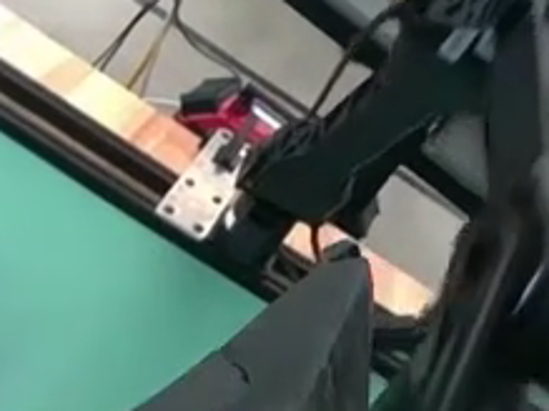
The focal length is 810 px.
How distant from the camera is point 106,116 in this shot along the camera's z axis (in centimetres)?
82.7

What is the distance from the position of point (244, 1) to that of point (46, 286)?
2936 mm

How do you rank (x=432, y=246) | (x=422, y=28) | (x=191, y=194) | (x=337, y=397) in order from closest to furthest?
1. (x=337, y=397)
2. (x=422, y=28)
3. (x=191, y=194)
4. (x=432, y=246)

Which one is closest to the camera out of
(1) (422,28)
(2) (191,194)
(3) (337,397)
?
(3) (337,397)

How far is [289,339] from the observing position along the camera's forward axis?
0.257 ft

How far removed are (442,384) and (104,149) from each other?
59.5 cm

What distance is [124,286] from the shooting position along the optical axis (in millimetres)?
671

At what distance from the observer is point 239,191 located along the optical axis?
811 mm

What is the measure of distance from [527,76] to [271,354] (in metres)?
0.26

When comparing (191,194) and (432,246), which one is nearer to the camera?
(191,194)

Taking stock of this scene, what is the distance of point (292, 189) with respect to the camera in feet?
2.26

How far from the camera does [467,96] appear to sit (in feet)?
1.59

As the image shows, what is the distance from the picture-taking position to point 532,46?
1.050 ft

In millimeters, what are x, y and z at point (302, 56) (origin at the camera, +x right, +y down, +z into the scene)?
(119, -613, 3316)

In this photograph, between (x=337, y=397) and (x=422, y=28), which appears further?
(x=422, y=28)

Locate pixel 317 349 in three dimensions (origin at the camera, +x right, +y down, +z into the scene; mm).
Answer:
(4, 13, 76)

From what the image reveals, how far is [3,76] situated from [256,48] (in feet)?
8.01

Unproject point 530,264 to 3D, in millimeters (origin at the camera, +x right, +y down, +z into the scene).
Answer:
(74, 17, 228)

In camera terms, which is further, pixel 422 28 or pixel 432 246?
pixel 432 246

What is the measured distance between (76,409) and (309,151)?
0.25m

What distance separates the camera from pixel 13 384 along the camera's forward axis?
561 millimetres

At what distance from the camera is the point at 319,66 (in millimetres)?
3348

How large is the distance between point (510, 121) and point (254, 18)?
123.71 inches
